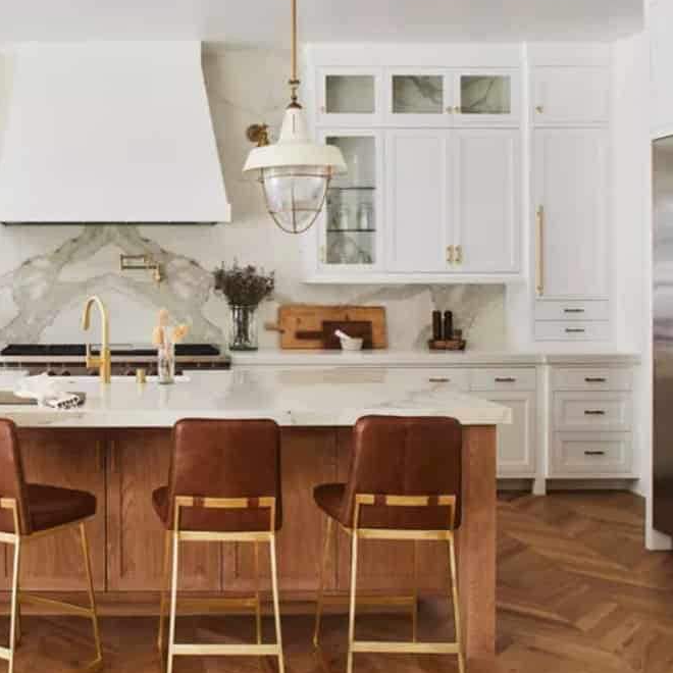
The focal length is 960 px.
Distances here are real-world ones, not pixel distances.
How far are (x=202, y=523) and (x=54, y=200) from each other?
336 centimetres

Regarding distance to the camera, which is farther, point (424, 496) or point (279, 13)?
point (279, 13)

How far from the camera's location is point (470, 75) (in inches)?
238

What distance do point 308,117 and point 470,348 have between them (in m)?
1.85

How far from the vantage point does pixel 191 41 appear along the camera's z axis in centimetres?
582

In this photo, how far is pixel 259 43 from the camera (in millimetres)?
6007

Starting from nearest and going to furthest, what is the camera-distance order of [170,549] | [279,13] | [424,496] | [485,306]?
[424,496], [170,549], [279,13], [485,306]

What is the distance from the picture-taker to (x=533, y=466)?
5.92m

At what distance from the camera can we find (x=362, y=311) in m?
6.33

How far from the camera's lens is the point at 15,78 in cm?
580

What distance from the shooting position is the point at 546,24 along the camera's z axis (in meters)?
5.62

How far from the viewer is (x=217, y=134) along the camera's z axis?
627 centimetres

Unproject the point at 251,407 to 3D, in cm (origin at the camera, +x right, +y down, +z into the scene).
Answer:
(-28, 23, 316)

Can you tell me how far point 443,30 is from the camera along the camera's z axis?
571 cm

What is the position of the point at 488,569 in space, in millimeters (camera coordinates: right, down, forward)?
(527, 806, 3340)

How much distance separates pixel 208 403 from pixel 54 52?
3.45 meters

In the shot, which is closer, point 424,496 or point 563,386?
point 424,496

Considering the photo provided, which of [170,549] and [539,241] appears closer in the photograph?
[170,549]

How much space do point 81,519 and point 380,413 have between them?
1.02 metres

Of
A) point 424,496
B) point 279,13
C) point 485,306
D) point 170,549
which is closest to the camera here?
point 424,496

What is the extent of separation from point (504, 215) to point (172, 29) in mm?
2311

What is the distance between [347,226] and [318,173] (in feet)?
8.62

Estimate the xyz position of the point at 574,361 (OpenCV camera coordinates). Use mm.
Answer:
(1446, 152, 5863)
